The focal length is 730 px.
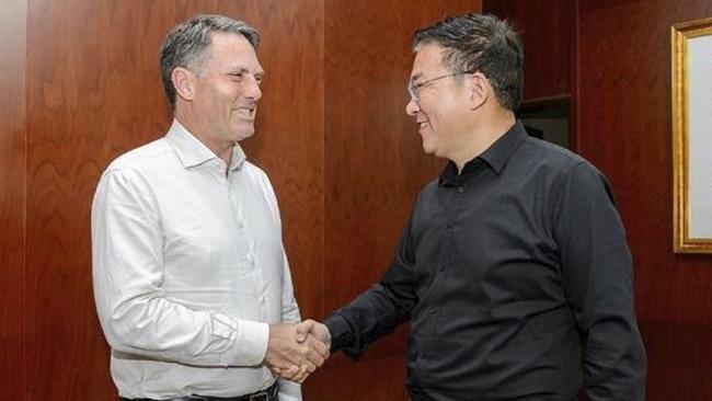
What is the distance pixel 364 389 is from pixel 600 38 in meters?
2.07

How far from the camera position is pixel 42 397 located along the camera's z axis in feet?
6.93

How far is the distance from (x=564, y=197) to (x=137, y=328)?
0.99 metres

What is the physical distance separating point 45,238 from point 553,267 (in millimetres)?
1433

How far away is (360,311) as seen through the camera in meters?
2.05

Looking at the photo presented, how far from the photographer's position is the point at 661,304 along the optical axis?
3.34 m

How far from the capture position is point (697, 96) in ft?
10.2

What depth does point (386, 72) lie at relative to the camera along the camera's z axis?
309 cm

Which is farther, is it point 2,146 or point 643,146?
point 643,146

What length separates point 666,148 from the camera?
3293 mm

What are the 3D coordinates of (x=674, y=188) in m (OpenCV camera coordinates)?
(1.40, -0.05, 3.21)

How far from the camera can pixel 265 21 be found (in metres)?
2.66

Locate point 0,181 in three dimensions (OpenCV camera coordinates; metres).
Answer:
(-0.99, -0.05, 2.02)

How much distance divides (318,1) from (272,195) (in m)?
1.03

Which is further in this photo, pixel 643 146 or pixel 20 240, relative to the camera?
pixel 643 146

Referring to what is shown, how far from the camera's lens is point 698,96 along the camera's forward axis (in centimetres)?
312

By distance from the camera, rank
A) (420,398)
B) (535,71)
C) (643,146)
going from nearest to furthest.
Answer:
(420,398) → (643,146) → (535,71)

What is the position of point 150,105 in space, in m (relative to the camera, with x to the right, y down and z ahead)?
(-0.67, -0.31, 2.37)

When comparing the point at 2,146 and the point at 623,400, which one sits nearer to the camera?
the point at 623,400

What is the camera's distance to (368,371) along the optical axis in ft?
10.1

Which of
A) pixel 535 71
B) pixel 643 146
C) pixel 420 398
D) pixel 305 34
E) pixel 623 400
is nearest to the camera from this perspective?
pixel 623 400

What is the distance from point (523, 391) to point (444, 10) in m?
2.14

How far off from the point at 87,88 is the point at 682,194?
246 centimetres
